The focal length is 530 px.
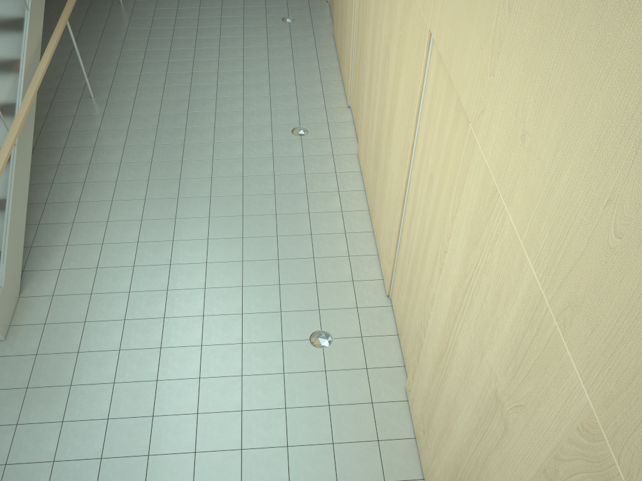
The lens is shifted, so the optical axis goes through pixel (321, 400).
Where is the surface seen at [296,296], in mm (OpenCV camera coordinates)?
(-207, -888, 4578)

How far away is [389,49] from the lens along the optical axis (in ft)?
12.7

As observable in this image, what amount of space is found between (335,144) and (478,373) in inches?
173

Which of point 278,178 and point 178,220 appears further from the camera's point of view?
point 278,178

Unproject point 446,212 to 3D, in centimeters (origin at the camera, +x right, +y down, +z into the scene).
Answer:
(68, -101, 287)

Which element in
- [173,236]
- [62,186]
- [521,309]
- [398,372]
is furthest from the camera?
[62,186]

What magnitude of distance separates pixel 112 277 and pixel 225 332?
123cm

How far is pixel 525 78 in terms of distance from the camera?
1813 millimetres

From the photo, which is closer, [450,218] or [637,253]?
[637,253]

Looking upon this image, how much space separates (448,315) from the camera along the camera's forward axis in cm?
284

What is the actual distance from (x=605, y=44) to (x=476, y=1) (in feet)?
3.64

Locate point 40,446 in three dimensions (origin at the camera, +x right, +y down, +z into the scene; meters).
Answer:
(-1.97, 0.33, 3.74)

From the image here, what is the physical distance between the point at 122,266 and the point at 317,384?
2.18m

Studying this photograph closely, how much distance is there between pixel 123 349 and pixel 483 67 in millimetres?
3189

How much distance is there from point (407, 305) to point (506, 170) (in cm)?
195

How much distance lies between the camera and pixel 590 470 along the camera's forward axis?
1.55m

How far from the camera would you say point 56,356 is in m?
4.19

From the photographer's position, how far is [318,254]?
4877 millimetres

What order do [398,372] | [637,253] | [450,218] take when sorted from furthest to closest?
[398,372] > [450,218] > [637,253]

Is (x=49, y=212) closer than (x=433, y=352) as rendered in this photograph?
No

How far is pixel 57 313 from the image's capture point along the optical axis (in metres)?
4.45

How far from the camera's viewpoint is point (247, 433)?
3.82 meters

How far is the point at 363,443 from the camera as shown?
3778 millimetres
